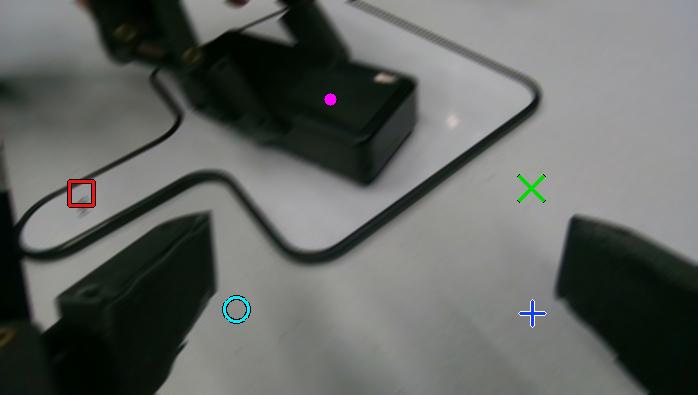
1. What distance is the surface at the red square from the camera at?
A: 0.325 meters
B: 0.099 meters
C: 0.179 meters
C: 0.179 meters
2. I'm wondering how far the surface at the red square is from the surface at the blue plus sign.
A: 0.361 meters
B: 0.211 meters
B: 0.211 meters
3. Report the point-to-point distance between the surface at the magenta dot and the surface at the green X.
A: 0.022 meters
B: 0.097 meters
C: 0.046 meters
B: 0.097 meters
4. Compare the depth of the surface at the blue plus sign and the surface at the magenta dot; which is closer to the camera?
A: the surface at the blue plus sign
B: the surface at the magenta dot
A: the surface at the blue plus sign
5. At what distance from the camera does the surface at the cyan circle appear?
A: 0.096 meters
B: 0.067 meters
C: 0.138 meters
C: 0.138 meters
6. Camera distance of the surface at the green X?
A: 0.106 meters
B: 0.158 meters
B: 0.158 meters
